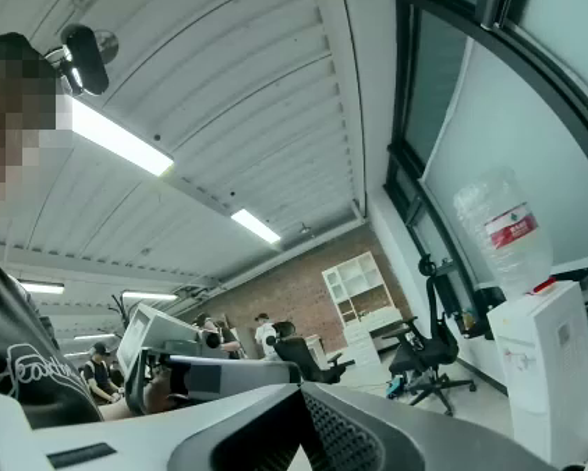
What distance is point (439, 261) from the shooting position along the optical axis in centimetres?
241.6

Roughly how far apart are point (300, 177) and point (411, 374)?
2756 millimetres

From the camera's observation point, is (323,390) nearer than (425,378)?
Yes

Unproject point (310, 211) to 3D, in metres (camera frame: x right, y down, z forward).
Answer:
(0.284, -0.442, 3.832)

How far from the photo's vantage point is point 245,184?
2673 mm

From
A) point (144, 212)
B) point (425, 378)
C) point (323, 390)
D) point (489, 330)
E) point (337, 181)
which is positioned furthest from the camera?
point (337, 181)

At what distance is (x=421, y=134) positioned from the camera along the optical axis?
6.063 feet

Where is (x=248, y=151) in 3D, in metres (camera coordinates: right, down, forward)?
(-0.477, -0.905, 2.234)

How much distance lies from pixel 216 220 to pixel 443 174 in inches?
111.97

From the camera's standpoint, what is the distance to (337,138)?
8.199 feet

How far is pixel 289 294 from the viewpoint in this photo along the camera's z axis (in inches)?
171.82

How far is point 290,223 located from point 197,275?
7.759 feet

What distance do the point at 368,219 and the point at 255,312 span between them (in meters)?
3.183

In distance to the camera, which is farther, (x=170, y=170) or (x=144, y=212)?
(x=144, y=212)

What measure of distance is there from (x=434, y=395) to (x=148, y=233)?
3832 millimetres

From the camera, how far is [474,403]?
0.945 metres

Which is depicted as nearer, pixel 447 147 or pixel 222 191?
pixel 447 147

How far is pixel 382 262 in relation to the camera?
3934 millimetres

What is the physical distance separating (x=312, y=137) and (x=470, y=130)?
159.9cm

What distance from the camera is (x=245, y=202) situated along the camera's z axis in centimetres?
298.3

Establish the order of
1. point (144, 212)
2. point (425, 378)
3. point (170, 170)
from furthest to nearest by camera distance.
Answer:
1. point (144, 212)
2. point (170, 170)
3. point (425, 378)

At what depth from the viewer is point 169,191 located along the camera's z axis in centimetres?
223.4

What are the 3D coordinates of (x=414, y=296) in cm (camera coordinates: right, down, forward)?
(191.9, 89.9, 295.4)
